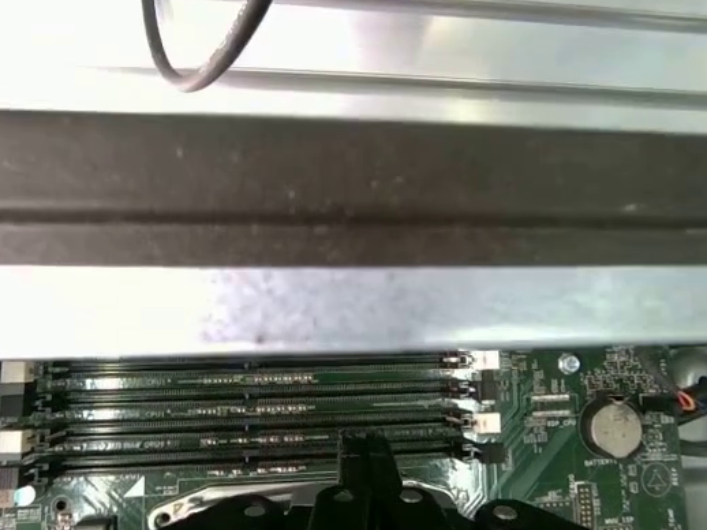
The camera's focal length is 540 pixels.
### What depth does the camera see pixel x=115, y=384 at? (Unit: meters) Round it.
0.18m

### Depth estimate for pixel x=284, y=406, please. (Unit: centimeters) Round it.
18cm

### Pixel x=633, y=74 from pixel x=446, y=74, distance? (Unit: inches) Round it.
4in

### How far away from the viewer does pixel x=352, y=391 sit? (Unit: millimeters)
189mm

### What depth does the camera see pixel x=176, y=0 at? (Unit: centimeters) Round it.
23cm

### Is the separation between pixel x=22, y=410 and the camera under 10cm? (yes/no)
no

